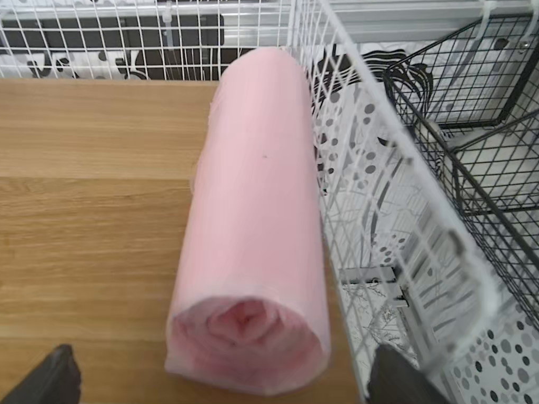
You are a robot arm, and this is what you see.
(1) As the gripper's camera sees it, which way, up or down, to aim at the pink roll at (256, 217)?
a) up
b) down
Solution: a
(2) Please estimate how far the pink roll at (256, 217) lies ahead of the gripper tips along its pointing axis.
a) 2.6 cm
b) 4.5 cm
Solution: a
